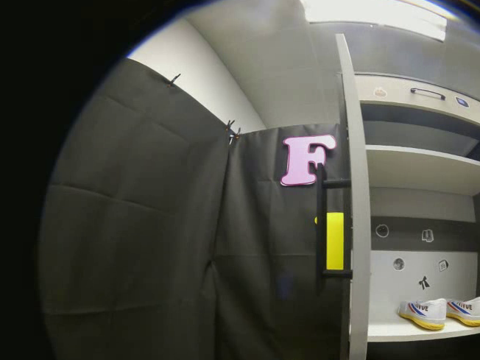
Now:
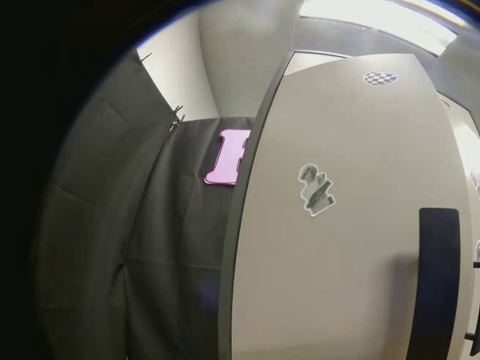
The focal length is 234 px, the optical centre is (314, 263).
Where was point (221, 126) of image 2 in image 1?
[282, 135]
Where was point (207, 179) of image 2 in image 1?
[283, 182]
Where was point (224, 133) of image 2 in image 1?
[287, 141]
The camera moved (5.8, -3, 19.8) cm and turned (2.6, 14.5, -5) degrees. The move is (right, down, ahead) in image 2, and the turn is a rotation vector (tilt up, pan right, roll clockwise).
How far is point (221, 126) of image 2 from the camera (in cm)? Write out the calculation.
In image 1: (282, 135)
Lens distortion: too large to triangulate
Depth ≈ 95.2 cm
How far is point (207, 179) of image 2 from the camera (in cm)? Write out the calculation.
In image 1: (283, 182)
Lens distortion: too large to triangulate
Depth ≈ 92.6 cm
